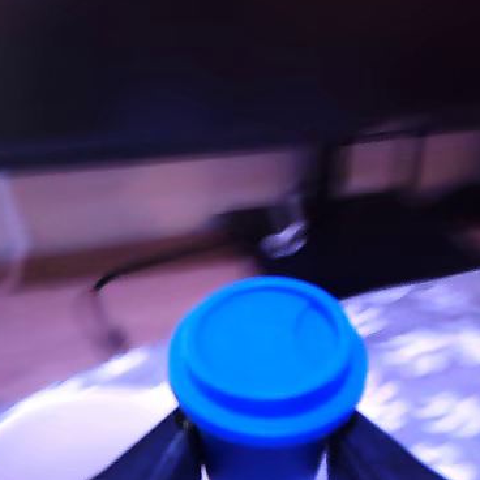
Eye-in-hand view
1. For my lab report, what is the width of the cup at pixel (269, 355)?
I'd estimate 3.3 cm.
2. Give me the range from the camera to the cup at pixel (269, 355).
About 10.2 cm.
